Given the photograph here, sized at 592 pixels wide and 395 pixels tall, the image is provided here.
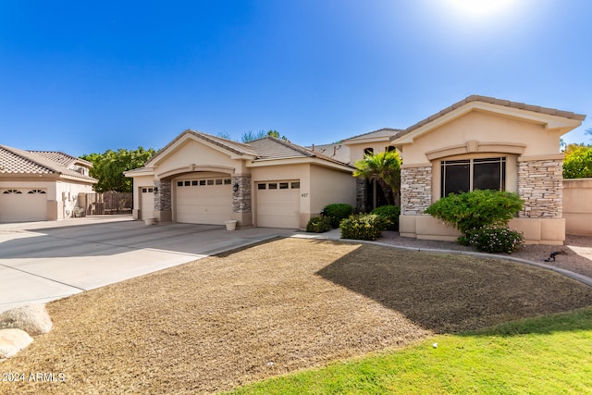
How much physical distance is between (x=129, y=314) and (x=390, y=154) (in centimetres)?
1178

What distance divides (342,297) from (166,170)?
16044 mm

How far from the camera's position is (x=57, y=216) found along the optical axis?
67.6 feet

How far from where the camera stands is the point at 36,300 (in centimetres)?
506

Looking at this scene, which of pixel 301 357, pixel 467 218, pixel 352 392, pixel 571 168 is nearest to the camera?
pixel 352 392

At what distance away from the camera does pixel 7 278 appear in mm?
6301

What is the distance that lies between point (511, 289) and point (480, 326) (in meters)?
2.11

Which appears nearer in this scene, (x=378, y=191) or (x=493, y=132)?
(x=493, y=132)

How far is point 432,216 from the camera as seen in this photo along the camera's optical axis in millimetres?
10195

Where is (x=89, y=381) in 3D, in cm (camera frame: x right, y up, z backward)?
(-224, -200, -285)

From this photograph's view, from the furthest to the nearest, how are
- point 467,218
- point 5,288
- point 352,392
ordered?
point 467,218 → point 5,288 → point 352,392

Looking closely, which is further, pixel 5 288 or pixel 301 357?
pixel 5 288

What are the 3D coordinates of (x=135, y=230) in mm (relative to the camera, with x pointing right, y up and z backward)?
(-8884, -1843, -14562)

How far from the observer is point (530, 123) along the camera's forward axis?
9.14 meters

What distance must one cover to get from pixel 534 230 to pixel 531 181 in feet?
5.55

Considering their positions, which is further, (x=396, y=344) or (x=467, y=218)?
(x=467, y=218)

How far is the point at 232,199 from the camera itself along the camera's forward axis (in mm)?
14984

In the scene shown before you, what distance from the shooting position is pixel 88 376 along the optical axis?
294 cm

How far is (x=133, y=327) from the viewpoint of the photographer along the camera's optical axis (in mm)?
3977

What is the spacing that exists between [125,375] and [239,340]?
4.23ft

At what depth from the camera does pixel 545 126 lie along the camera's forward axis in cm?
892

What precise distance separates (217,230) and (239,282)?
339 inches

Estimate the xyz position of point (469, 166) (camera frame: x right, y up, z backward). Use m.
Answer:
(6.64, 1.20, -10.07)
